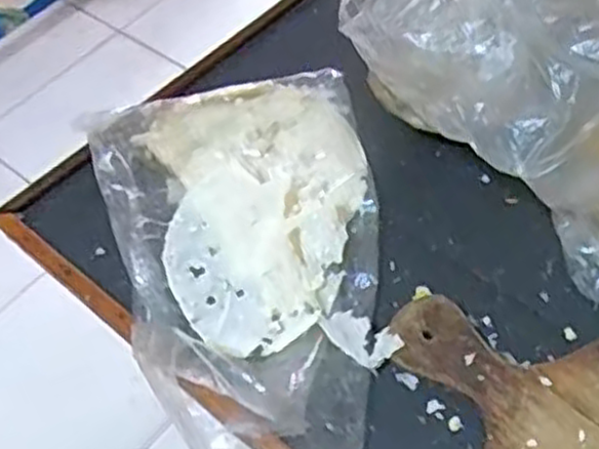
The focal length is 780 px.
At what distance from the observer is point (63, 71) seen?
5.519 feet

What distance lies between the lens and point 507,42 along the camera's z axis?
539mm

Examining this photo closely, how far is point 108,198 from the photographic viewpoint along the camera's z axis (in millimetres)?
640

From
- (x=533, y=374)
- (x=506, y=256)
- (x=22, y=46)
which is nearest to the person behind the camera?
(x=533, y=374)

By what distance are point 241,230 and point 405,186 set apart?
0.137 metres

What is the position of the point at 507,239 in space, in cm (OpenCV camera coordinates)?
(16.2, 1.2, 59.8)

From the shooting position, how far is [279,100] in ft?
2.297

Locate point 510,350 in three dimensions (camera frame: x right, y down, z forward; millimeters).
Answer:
(151, 91, 551)

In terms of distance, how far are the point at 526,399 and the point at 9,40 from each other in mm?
1507

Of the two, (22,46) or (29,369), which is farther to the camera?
(22,46)

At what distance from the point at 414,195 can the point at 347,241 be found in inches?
2.87

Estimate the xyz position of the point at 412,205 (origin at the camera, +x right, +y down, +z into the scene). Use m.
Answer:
(0.091, -0.015, 0.625)

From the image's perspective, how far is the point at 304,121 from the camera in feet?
2.257

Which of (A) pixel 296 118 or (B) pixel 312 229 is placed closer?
(B) pixel 312 229

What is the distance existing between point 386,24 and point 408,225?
156mm

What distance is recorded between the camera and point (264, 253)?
596 millimetres

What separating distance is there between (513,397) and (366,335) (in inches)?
4.43

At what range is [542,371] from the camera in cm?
52.6

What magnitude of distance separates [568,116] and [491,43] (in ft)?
0.351

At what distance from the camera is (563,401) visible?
51.1cm

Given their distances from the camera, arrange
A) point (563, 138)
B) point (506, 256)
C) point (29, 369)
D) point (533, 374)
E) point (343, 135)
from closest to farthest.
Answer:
point (563, 138) → point (533, 374) → point (506, 256) → point (343, 135) → point (29, 369)

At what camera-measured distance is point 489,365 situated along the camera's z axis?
53.5 centimetres

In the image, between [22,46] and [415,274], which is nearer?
[415,274]
